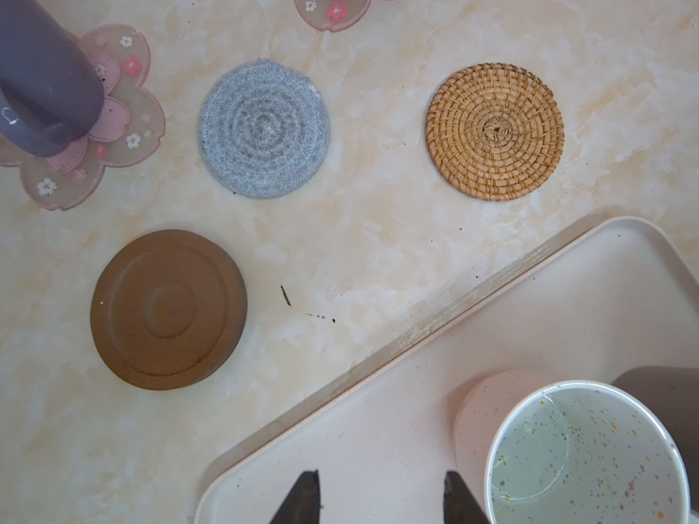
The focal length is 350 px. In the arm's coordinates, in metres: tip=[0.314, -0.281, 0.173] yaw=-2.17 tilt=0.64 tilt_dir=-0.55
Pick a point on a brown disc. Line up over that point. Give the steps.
Brown disc: at (169, 305)
Going straight down, the gripper lands at: (383, 404)
Offset right in the image ≈ -0.156 m
Offset up in the image ≈ 0.068 m
Image right, in the arm's axes = (cos(yaw), sin(yaw)) = (cos(-2.17), sin(-2.17)) = (-0.564, -0.826)
Image up, in the arm's axes = (-sin(yaw), cos(yaw)) = (0.826, -0.564)
Move = offset right × image right + offset up × image up = -0.156 × (-0.564, -0.826) + 0.068 × (0.826, -0.564) = (0.144, 0.091) m
New position = tip + move = (0.314, -0.281) + (0.144, 0.091) = (0.458, -0.190) m
Length of the move = √(0.144² + 0.091²) = 0.170 m
Lined up before moving (within 0.02 m)? 0.170 ≥ 0.02, so no
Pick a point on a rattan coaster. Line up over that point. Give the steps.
Rattan coaster: at (494, 121)
Going straight down, the gripper lands at: (383, 404)
Offset right in the image ≈ 0.089 m
Offset up in the image ≈ 0.201 m
Image right, in the arm's axes = (cos(yaw), sin(yaw)) = (cos(-2.17), sin(-2.17)) = (-0.564, -0.826)
Image up, in the arm's axes = (-sin(yaw), cos(yaw)) = (0.826, -0.564)
Move = offset right × image right + offset up × image up = 0.089 × (-0.564, -0.826) + 0.201 × (0.826, -0.564) = (0.116, -0.187) m
New position = tip + move = (0.314, -0.281) + (0.116, -0.187) = (0.430, -0.468) m
Length of the move = √(0.116² + (-0.187)²) = 0.220 m
Lined up before moving (within 0.02 m)? 0.220 ≥ 0.02, so no
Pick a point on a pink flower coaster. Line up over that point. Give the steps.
Pink flower coaster: at (60, 180)
Going straight down, the gripper lands at: (383, 404)
Offset right in the image ≈ -0.255 m
Offset up in the image ≈ 0.161 m
Image right, in the arm's axes = (cos(yaw), sin(yaw)) = (cos(-2.17), sin(-2.17)) = (-0.564, -0.826)
Image up, in the arm's axes = (-sin(yaw), cos(yaw)) = (0.826, -0.564)
Move = offset right × image right + offset up × image up = -0.255 × (-0.564, -0.826) + 0.161 × (0.826, -0.564) = (0.277, 0.120) m
New position = tip + move = (0.314, -0.281) + (0.277, 0.120) = (0.591, -0.161) m
Length of the move = √(0.277² + 0.120²) = 0.302 m
Lined up before moving (within 0.02 m)? 0.302 ≥ 0.02, so no
